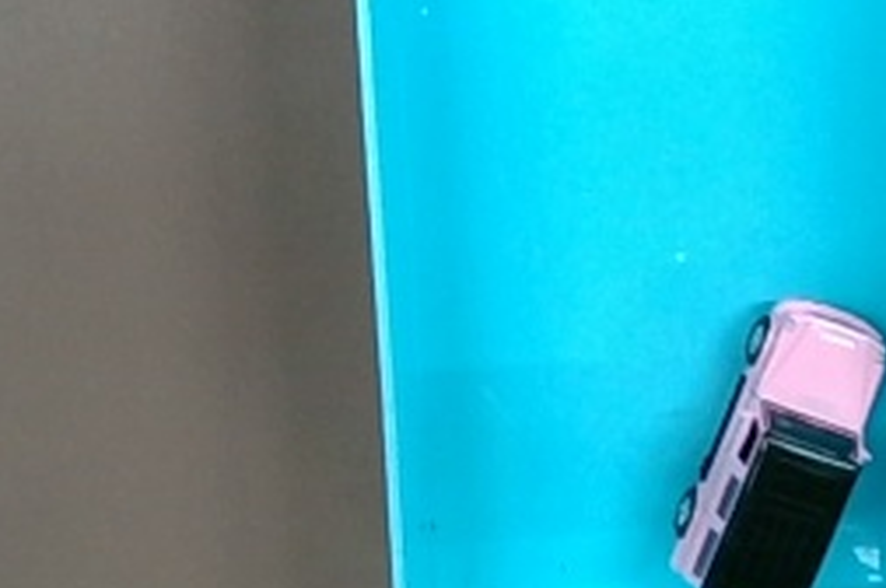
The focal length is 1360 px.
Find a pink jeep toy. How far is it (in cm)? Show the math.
Position in the image: (761, 512)
Endpoints: (715, 434), (848, 489)
Size in pixels = √((848 - 715)² + (489 - 434)²) = 144 px
Actual size ≈ 5.7 cm
Distance = focal length · actual size / size in pixels = 1360 · 5.7 / 144 = 53.8 cm
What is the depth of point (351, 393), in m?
0.558
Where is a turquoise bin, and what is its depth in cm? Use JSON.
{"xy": [684, 89], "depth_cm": 55.3}
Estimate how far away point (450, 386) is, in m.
0.560
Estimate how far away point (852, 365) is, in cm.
53.5
